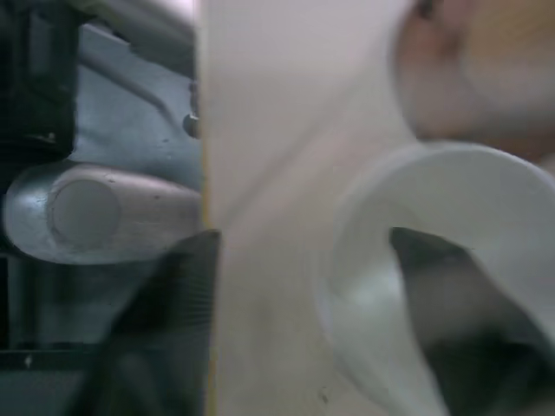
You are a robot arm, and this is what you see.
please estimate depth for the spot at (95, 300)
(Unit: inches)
approximately 32.8 in
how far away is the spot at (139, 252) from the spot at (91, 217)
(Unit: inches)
approximately 2.6 in
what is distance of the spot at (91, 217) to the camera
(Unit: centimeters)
approximately 30.4 cm
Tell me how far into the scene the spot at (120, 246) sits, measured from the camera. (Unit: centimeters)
approximately 33.0 cm
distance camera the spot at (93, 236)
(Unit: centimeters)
approximately 30.7 cm
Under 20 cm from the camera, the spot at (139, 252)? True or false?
false
